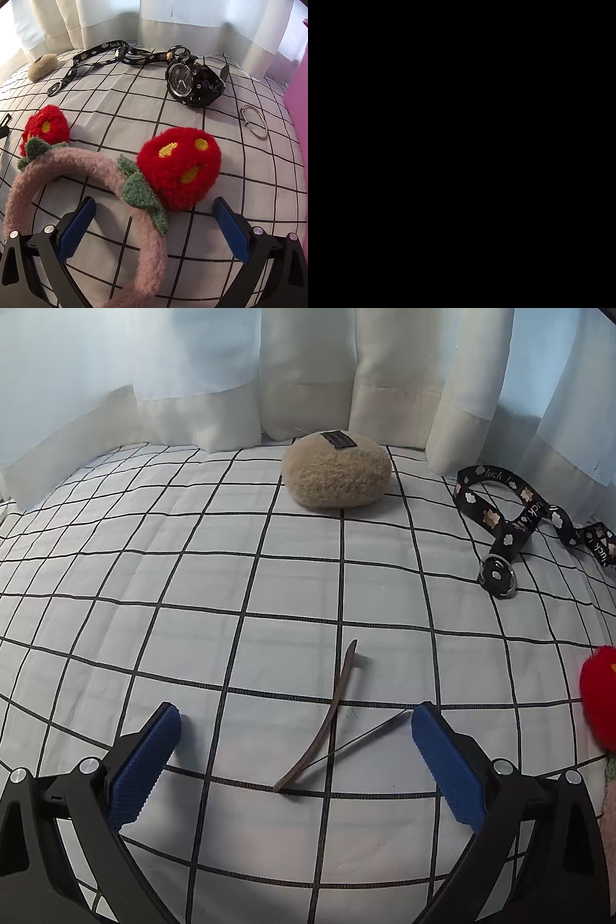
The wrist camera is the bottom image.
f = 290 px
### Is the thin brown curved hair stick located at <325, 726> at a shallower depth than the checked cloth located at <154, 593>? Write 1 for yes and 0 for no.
1

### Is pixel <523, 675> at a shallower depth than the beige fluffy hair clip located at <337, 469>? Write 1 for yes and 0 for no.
1

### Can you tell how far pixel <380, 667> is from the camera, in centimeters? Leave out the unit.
12.6

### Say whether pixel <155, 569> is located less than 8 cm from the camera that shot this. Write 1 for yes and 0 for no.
0

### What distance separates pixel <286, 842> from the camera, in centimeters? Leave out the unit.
8.5

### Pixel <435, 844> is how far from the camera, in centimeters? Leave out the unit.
8.2

